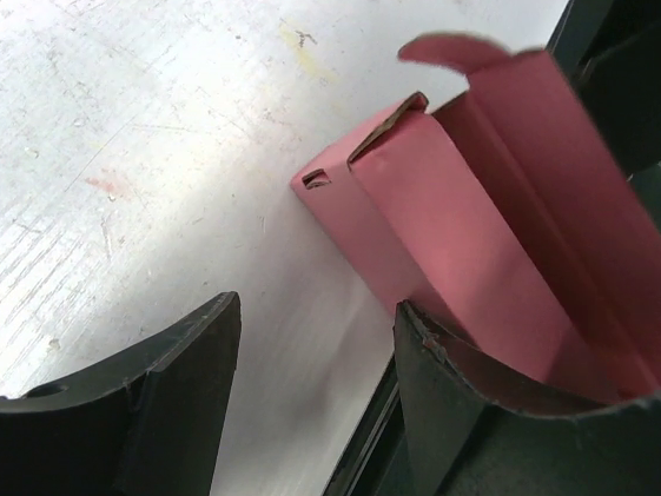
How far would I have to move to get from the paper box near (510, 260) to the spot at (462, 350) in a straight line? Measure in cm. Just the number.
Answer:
3.2
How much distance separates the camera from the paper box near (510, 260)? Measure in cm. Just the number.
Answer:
11.7
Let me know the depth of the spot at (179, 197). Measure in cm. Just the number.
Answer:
16.2
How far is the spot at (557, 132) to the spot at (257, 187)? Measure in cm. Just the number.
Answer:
10.5
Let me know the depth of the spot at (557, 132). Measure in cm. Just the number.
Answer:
10.7
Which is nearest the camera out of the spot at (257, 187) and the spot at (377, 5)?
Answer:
spot at (257, 187)
